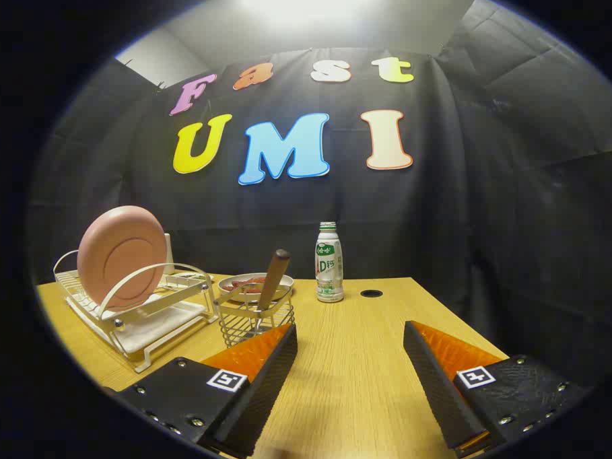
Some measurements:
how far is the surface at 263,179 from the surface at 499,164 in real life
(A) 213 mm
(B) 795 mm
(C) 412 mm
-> B
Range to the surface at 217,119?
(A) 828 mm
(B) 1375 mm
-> A
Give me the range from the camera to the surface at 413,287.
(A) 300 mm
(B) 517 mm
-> B
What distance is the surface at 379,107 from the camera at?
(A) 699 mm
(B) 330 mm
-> A
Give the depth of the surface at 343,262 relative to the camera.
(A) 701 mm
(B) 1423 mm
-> A
